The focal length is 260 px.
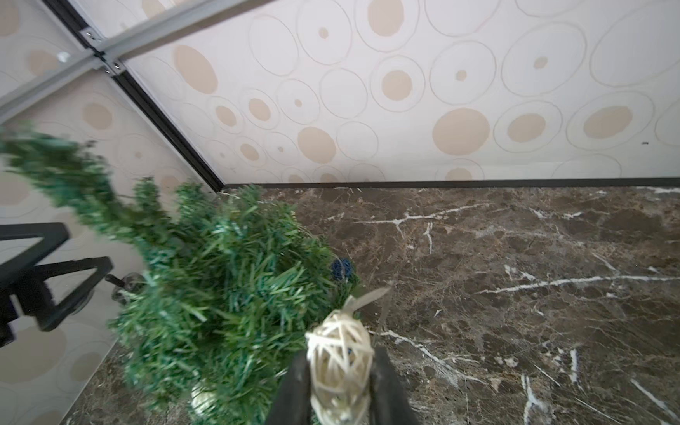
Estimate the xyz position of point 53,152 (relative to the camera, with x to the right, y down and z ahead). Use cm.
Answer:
(-12.9, -2.5, 11.7)

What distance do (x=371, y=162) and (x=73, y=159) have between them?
576mm

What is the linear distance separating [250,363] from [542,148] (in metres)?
0.591

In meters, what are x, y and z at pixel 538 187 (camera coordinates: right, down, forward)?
(0.386, -0.045, 0.507)

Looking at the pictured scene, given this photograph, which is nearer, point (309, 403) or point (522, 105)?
point (309, 403)

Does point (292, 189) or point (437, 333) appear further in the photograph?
point (292, 189)

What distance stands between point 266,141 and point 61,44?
0.464 m

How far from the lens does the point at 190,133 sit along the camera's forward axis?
2.546 feet

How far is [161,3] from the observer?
0.507 metres

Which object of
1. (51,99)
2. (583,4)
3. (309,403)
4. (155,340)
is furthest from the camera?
(51,99)

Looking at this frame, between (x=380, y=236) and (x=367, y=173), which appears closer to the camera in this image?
(x=380, y=236)

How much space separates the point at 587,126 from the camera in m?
0.448

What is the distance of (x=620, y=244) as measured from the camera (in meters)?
0.403

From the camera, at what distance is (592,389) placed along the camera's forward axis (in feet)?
1.043

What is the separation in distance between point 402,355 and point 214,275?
0.329 meters

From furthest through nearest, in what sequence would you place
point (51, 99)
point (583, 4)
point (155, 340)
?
point (51, 99) > point (583, 4) > point (155, 340)

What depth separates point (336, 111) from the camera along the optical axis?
1.902 feet

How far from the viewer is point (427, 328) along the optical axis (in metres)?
0.417

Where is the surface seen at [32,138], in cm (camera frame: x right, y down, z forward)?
(-13.1, -2.9, 11.0)

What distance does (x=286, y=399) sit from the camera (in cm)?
6.9

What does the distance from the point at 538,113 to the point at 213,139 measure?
2.573 ft

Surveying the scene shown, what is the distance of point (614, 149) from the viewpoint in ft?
1.509

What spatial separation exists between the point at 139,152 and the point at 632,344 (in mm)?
1045
